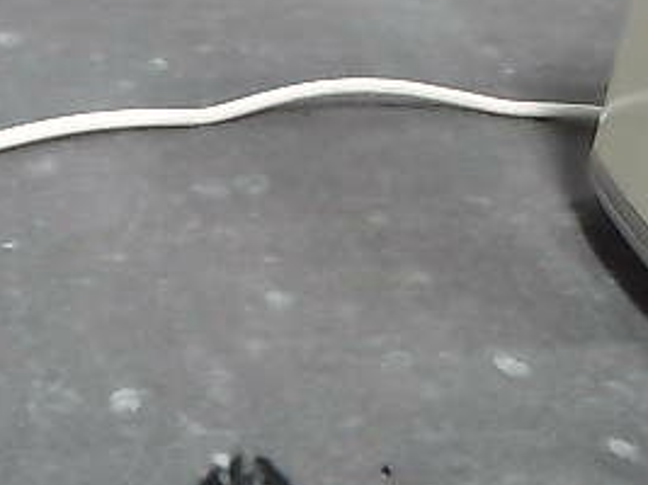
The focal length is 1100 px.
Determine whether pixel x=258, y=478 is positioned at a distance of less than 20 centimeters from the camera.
Yes
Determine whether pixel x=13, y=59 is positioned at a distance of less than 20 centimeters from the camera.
No
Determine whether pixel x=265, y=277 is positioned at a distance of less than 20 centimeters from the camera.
No
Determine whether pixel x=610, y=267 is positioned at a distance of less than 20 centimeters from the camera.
No
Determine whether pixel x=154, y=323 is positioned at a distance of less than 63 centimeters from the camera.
Yes
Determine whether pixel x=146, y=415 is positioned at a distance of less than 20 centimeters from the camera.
No
